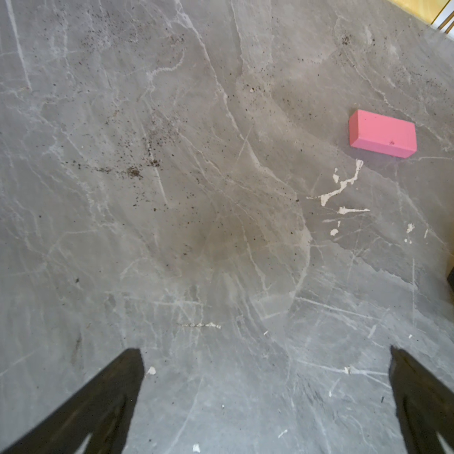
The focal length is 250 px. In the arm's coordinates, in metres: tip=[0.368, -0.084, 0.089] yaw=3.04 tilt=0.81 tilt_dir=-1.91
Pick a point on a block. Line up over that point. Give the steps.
Block: at (378, 133)
Going straight down, the gripper lands at: (232, 338)
Gap right in the picture ≈ 0.123 m
Gap up in the picture ≈ 0.157 m
Picture right, in the arm's axes = (cos(yaw), sin(yaw)) = (cos(3.04), sin(3.04)) = (-0.995, 0.101)
Picture up, in the arm's axes = (-sin(yaw), cos(yaw)) = (-0.101, -0.995)
Move = gap right * picture right + gap up * picture up = 0.123 * (-0.995, 0.101) + 0.157 * (-0.101, -0.995) = (-0.138, -0.144) m
Target = tip + move = (0.368, -0.084) + (-0.138, -0.144) = (0.230, -0.228) m
Distance to move = sqrt((-0.138)^2 + (-0.144)^2) = 0.199 m
Lined up to begin with (within 0.02 m)? 0.199 >= 0.02, so no
